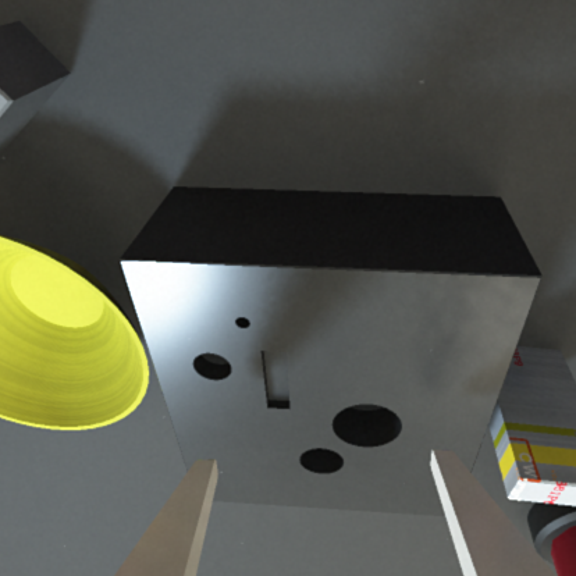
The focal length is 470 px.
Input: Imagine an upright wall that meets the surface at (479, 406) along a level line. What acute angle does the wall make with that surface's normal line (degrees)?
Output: roughly 0 degrees
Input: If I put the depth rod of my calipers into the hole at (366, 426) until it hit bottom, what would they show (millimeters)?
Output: roughly 19 millimetres
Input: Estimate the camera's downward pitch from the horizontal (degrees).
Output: roughly 53 degrees
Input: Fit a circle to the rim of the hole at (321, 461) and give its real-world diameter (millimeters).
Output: roughly 19 millimetres
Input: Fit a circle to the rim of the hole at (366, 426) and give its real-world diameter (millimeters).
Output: roughly 28 millimetres
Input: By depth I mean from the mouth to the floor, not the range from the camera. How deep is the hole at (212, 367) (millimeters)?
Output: roughly 8 millimetres
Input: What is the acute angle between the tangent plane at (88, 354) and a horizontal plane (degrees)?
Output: roughly 46 degrees
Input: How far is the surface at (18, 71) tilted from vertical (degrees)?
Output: roughly 0 degrees
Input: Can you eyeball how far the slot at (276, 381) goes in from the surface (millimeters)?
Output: roughly 4 millimetres
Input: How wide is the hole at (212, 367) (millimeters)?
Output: roughly 14 millimetres
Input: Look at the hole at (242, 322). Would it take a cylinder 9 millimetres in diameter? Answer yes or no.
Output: no
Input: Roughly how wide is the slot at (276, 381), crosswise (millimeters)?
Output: roughly 9 millimetres
